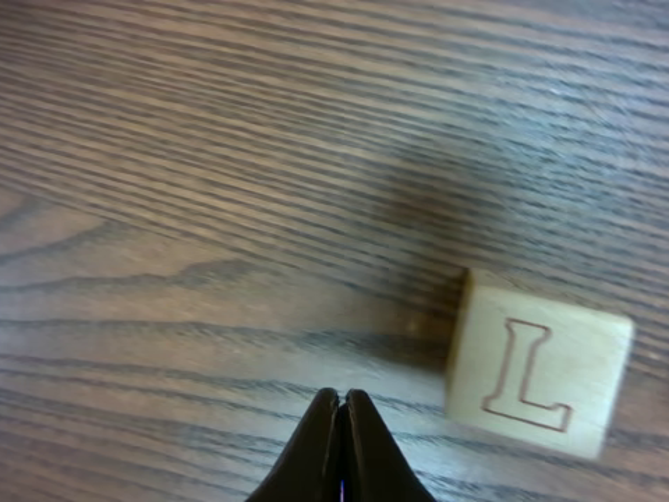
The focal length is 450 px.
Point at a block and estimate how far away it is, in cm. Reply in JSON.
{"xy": [541, 347], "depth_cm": 8.9}
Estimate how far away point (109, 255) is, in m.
0.146
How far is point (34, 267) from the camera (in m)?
0.153
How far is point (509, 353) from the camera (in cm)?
9.1
